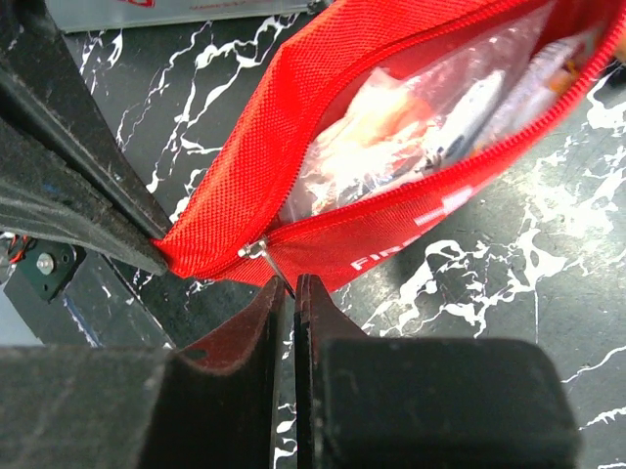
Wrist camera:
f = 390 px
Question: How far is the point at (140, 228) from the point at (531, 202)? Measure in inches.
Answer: 7.9

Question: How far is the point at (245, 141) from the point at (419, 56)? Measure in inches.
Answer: 2.7

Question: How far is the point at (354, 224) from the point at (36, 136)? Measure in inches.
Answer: 3.8

